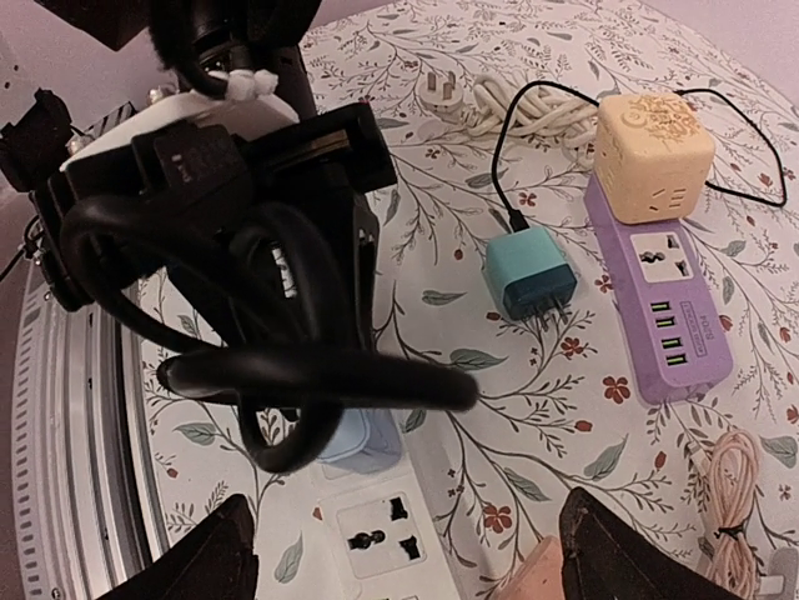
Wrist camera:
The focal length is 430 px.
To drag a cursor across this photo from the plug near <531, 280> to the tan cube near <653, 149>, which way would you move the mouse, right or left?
Right.
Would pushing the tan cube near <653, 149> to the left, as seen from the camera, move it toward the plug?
Yes.
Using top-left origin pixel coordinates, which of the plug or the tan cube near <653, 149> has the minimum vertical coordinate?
The tan cube.
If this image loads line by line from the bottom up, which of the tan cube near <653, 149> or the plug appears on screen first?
The plug.
